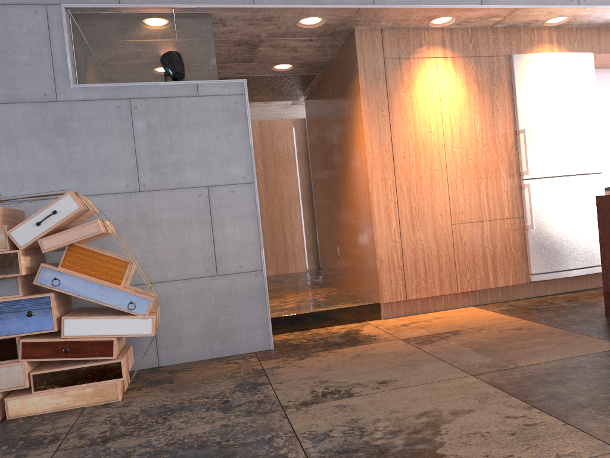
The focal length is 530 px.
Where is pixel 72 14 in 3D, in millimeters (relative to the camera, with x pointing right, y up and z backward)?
(-1909, 1687, -3944)

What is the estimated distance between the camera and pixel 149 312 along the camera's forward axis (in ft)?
11.3

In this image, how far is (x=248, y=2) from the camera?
4.15 m

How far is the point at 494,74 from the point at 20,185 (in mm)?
4287

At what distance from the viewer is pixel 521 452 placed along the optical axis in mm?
2030

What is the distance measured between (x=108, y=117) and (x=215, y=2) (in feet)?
4.00

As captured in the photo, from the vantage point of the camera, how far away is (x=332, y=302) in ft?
17.4

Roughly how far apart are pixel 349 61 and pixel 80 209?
301 centimetres

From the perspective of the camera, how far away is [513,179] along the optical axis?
208 inches

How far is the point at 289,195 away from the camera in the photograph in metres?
9.22

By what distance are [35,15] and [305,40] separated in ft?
7.50

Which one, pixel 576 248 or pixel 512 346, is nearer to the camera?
pixel 512 346

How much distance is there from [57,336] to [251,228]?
1563 millimetres

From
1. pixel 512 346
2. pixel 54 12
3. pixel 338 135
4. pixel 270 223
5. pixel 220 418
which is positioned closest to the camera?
pixel 220 418

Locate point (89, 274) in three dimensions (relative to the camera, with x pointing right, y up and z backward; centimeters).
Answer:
(-147, -21, -325)

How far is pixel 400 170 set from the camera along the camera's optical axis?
4.98m

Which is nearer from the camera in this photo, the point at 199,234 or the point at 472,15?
the point at 199,234

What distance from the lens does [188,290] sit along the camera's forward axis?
406 cm

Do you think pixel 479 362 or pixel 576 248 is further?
pixel 576 248

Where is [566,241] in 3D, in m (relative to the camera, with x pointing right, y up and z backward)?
(2.43, -0.01, -5.35)

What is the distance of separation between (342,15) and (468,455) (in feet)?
12.2

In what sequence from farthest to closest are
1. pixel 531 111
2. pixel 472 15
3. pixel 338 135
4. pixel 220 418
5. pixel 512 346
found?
pixel 338 135 > pixel 531 111 > pixel 472 15 > pixel 512 346 > pixel 220 418

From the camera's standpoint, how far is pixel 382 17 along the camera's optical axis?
4.66 meters
